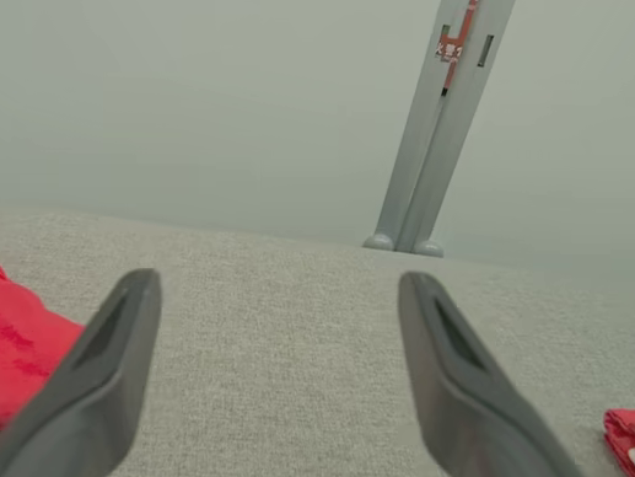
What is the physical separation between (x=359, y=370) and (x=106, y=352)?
0.797ft

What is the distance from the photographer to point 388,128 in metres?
0.72

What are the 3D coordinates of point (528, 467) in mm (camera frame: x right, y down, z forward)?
(24, 27, 71)

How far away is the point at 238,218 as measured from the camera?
0.75m

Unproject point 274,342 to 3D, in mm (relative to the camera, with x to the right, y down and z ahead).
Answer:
(-23, 55, 319)

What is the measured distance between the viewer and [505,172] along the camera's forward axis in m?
0.77

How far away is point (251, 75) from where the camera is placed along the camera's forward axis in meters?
0.67

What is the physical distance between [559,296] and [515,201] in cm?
35.4

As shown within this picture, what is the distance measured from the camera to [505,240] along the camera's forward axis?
0.81 m

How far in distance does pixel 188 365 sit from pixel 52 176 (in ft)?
1.64

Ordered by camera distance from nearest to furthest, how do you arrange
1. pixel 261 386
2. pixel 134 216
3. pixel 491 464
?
1. pixel 491 464
2. pixel 261 386
3. pixel 134 216

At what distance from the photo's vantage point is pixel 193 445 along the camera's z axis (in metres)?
0.25

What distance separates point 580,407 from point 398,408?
0.342 ft

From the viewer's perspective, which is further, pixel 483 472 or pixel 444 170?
pixel 444 170

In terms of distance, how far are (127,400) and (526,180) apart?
757 mm

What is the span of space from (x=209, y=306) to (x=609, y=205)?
642mm

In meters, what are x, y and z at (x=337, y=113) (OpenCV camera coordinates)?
(0.022, -0.144, 0.707)

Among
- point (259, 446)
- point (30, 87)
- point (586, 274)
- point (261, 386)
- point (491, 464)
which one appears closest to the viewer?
point (491, 464)

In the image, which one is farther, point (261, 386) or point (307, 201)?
point (307, 201)

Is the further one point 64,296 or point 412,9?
point 412,9

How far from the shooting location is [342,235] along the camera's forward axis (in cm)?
78.2

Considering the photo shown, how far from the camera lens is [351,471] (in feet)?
0.83

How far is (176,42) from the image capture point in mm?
647
